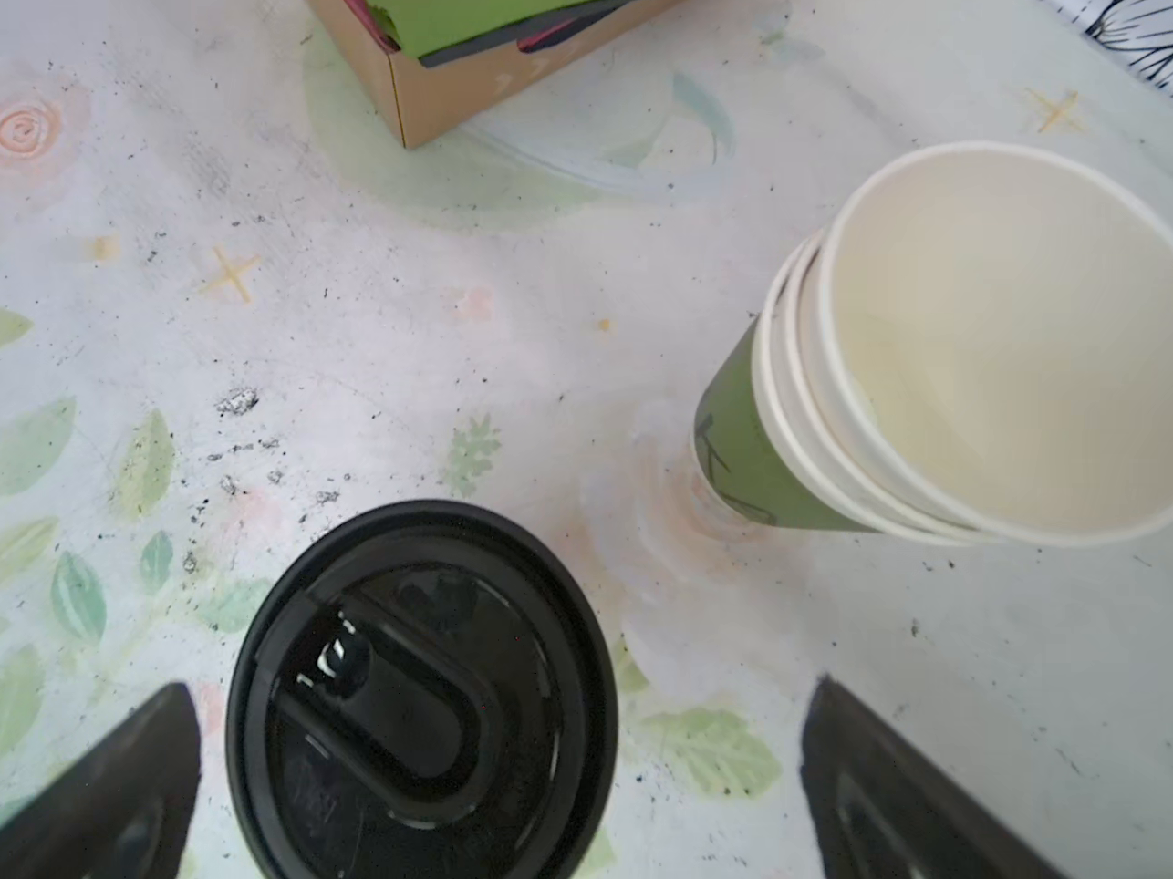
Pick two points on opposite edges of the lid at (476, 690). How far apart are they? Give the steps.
Physical size ≈ 8.4 cm
Edges: (230, 693), (614, 689)
Size in the image = √((614 − 230)² + (693 − 689)²) = 384 px
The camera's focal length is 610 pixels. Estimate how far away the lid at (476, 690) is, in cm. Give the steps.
Depth = focal length × physical size / size in the image = 610 × 8.4 / 384 = 13.3 cm
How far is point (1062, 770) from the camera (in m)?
0.235
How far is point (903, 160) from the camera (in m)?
0.144
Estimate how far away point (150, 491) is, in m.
0.263
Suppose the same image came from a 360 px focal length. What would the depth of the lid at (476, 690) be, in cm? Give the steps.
Depth = focal length × physical size / size in the image = 360 × 8.4 / 384 = 7.9 cm
